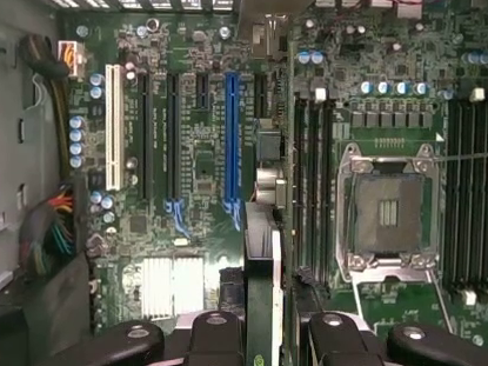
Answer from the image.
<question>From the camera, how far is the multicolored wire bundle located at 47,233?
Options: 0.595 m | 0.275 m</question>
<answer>0.275 m</answer>
